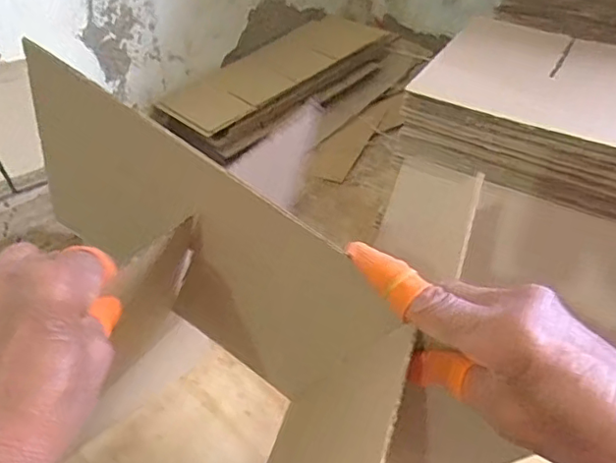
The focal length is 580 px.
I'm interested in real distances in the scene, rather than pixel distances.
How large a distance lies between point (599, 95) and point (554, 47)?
0.257 ft

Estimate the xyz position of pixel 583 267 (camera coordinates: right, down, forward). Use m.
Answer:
(0.246, 0.032, 0.520)

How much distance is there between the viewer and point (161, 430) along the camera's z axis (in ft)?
1.767

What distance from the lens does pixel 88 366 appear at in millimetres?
250

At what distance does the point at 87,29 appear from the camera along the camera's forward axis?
775mm

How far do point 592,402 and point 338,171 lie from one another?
0.647 m

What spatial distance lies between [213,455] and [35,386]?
1.042 feet

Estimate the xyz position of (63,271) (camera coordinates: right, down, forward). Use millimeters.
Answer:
(-102, 17, 243)

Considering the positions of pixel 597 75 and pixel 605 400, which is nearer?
pixel 605 400

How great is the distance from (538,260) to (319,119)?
48.7cm

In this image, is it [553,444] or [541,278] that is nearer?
[553,444]

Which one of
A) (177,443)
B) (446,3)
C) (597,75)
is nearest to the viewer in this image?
(177,443)

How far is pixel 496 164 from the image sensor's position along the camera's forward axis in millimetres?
549

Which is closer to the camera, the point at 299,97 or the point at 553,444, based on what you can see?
the point at 553,444

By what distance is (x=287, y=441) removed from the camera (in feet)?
1.502

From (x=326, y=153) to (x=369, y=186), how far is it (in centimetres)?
8.8

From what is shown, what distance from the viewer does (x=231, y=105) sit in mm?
881

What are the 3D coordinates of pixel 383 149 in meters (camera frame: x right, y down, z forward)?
(0.118, -0.127, 0.907)

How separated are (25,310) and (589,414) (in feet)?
0.767

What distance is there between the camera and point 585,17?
2.277ft

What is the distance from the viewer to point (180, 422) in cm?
54.6

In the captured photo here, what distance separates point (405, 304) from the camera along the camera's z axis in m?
0.266

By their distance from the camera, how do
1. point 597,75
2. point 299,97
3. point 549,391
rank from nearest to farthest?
point 549,391
point 597,75
point 299,97
